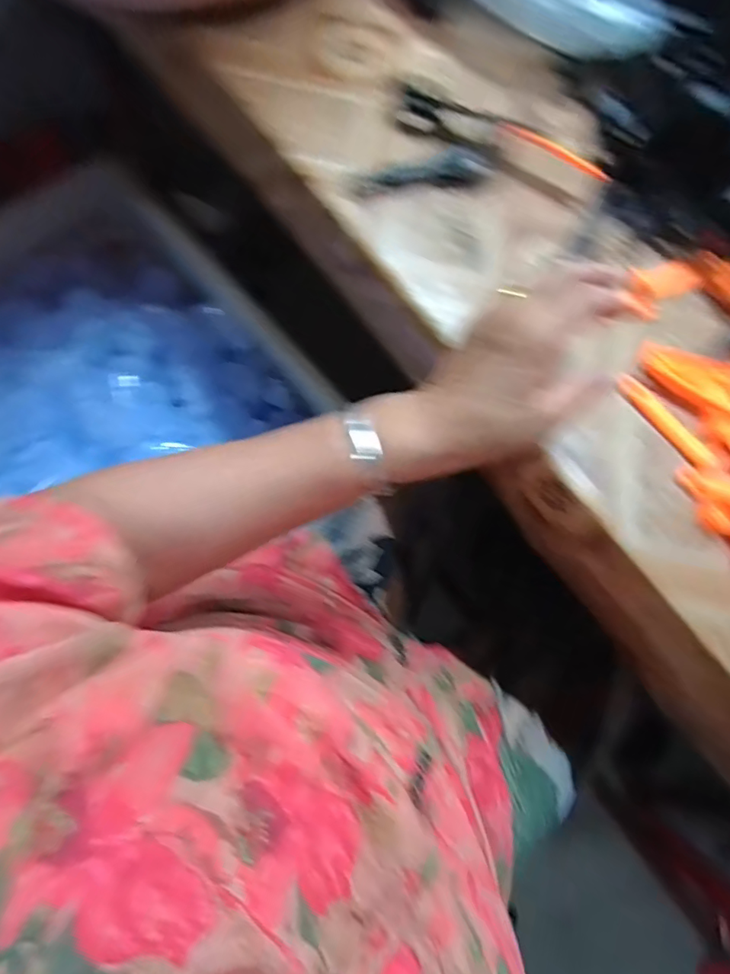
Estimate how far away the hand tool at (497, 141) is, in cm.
39.8
